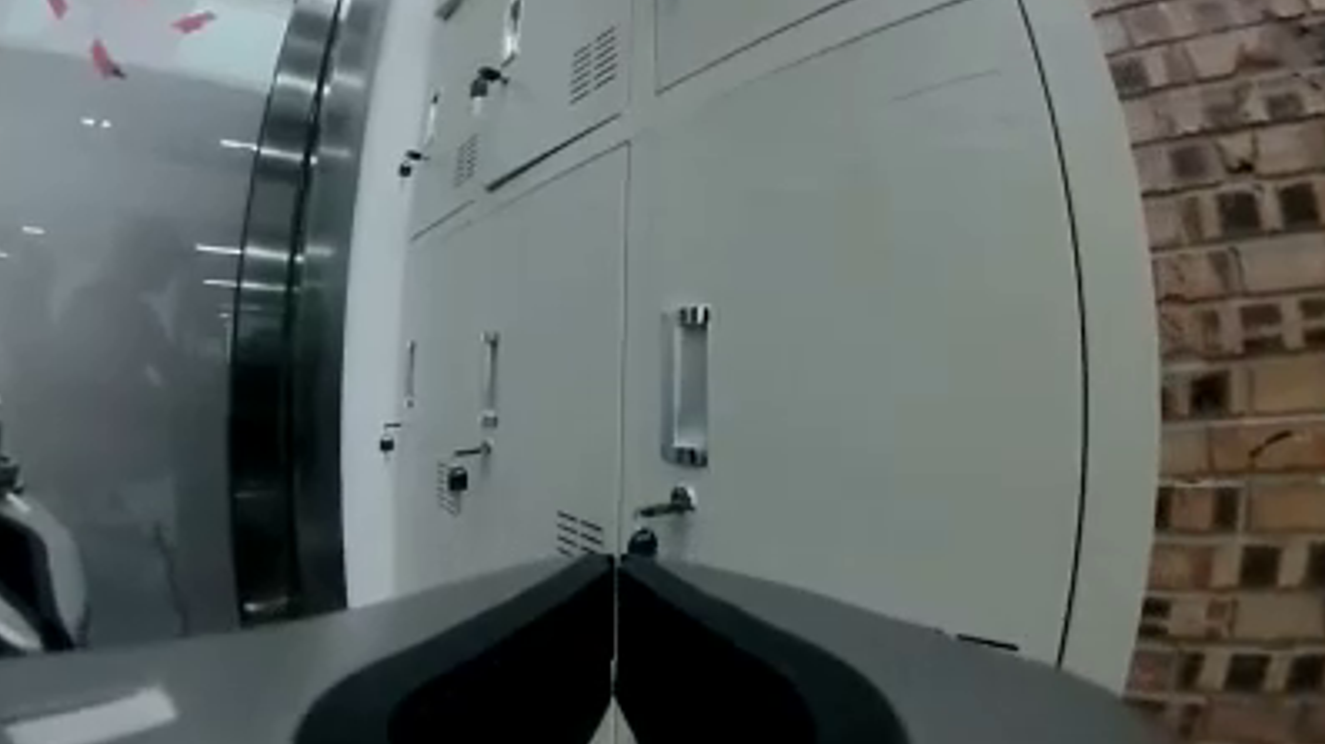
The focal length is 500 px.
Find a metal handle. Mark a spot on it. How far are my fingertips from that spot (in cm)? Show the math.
Where the fingertips would meet: pixel (597, 565), depth ≈ 10.7 cm
Metal handle: pixel (682, 445), depth ≈ 33.5 cm
Forward = object depth − fingertip depth = 33.5 − 10.7 = 22.8 cm
Right of the fingertips ≈ 4.4 cm
Down from the fingertips ≈ 2.7 cm
Straight-line distance = √(forward² + right² + down²) = √(22.8² + 4.4² + 2.7²) = 23.4 cm
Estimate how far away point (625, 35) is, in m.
0.428
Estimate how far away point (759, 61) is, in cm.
31.3
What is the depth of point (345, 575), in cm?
77.6
